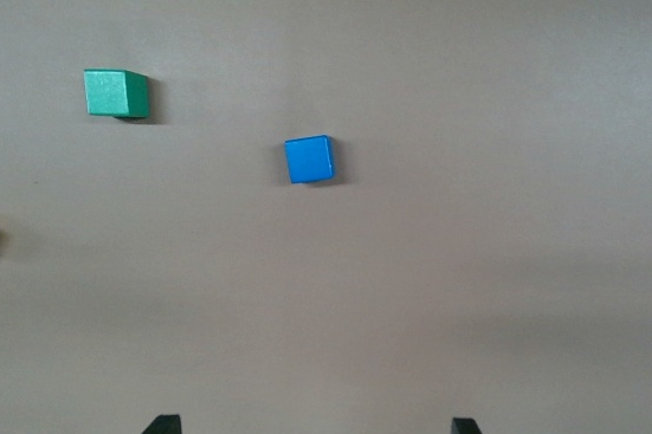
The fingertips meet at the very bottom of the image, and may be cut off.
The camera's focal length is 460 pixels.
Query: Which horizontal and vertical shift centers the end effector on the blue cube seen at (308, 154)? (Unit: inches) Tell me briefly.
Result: Move the gripper 1.4 inches left and 5.5 inches up.
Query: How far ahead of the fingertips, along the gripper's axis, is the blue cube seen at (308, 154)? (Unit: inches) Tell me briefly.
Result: I'd say 15.1 inches.
